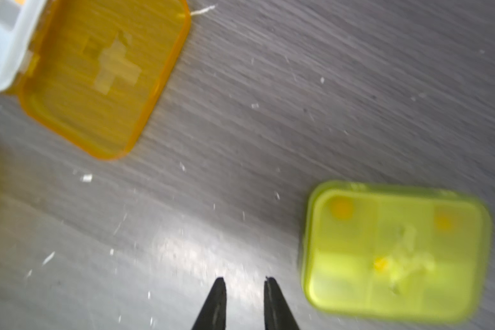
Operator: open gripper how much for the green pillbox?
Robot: 79 millimetres wide.
